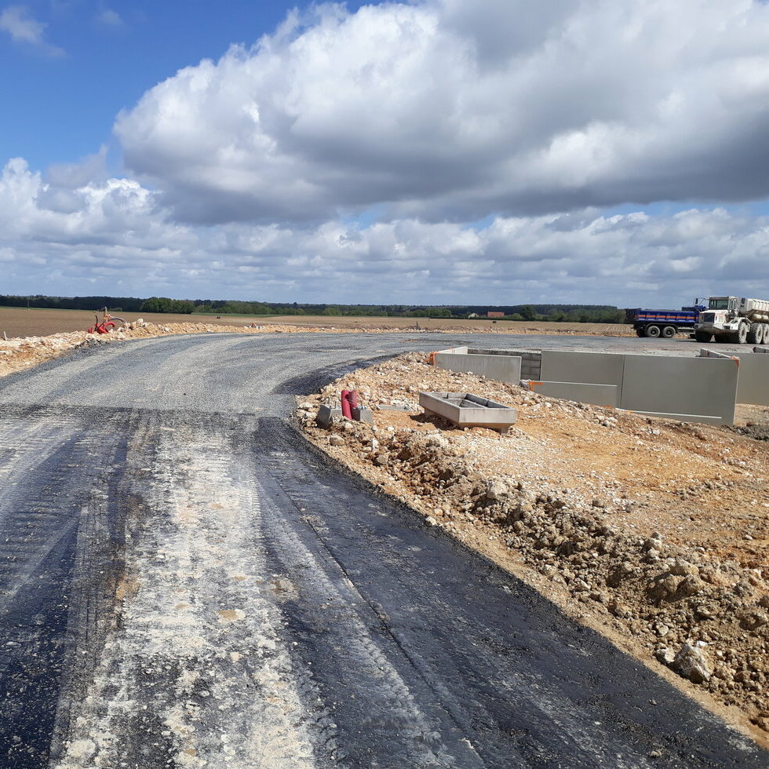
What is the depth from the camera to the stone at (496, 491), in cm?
722.7
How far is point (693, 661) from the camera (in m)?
4.207
